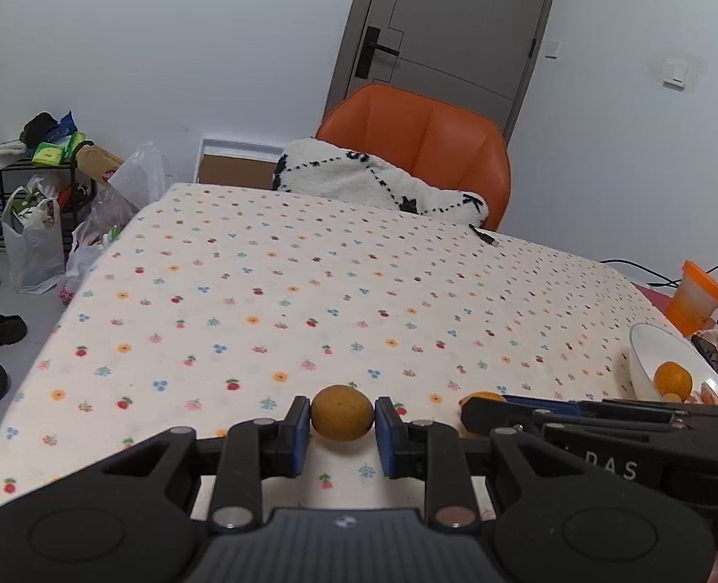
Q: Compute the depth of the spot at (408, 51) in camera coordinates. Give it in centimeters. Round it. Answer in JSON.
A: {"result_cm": 139}
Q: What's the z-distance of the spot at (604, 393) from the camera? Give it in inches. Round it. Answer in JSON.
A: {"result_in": 10}
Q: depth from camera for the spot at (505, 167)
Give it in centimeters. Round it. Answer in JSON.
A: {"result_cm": 83}
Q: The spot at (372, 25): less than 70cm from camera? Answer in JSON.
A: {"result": false}
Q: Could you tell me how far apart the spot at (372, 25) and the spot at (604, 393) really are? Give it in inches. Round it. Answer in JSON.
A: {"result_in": 62}
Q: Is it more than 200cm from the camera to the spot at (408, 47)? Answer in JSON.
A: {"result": false}
